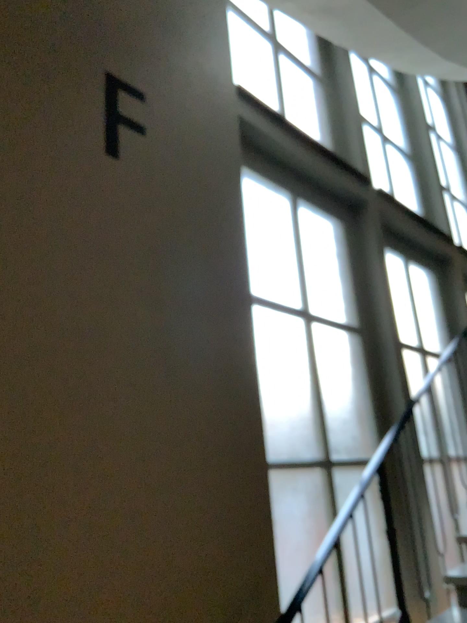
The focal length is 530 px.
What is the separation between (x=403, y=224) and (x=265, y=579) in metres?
3.38

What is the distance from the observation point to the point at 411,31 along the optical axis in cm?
341

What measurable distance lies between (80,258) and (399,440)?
2.36 metres

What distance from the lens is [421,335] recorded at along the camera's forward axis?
14.7 ft

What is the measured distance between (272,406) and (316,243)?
133 cm

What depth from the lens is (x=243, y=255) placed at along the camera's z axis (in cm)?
254

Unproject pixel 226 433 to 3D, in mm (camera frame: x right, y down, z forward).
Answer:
(-25, 515, 2131)

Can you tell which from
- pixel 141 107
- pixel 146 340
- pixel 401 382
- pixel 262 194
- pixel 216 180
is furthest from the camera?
pixel 401 382

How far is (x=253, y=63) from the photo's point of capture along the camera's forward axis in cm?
364

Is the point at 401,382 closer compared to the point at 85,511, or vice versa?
the point at 85,511

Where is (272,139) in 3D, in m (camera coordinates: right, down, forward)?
(0.24, -1.01, 3.24)

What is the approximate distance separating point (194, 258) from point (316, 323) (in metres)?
1.48

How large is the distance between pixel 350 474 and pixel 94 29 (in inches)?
106

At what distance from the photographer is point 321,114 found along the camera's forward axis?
14.4 feet

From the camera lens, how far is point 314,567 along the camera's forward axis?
6.40 feet

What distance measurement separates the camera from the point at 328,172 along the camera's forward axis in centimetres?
374

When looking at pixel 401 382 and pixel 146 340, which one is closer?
pixel 146 340

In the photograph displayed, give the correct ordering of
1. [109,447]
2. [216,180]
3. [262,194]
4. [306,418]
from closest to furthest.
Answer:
[109,447]
[216,180]
[306,418]
[262,194]

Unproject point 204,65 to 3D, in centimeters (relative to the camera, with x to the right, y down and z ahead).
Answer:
(-15, -124, 274)

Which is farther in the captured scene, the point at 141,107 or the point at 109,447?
the point at 141,107

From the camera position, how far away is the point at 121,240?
199 centimetres

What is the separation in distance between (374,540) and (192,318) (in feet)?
4.41

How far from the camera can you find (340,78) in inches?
169
